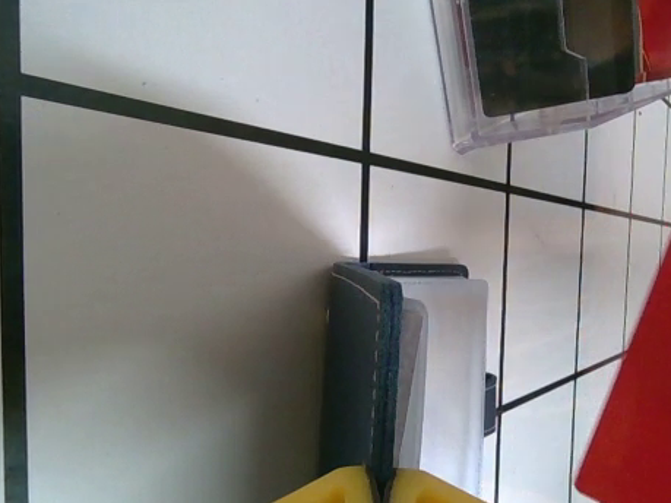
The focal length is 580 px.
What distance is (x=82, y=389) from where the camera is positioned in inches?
4.58

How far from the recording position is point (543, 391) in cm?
29.2

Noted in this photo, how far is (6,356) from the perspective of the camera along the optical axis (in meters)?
0.106

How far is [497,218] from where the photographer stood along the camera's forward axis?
0.814 feet

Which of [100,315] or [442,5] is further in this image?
[442,5]

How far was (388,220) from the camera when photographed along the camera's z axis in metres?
0.190

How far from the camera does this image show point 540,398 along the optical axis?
0.289 meters

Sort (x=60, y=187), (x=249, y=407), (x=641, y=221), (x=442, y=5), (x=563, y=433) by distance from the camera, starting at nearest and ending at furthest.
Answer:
(x=60, y=187) < (x=249, y=407) < (x=442, y=5) < (x=563, y=433) < (x=641, y=221)

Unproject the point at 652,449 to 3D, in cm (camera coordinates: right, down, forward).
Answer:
(7.7, 4.8, 13.1)

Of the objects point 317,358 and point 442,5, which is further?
point 442,5

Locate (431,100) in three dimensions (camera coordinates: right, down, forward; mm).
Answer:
(35, -54, 207)

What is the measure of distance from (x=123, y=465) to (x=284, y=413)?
0.046 metres

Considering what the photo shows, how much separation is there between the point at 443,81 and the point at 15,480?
6.99 inches

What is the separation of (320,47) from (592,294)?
0.843 feet

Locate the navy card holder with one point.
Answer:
[354,376]

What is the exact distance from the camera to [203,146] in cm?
13.8

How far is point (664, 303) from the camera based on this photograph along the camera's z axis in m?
0.137

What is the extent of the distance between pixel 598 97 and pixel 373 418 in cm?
16.6
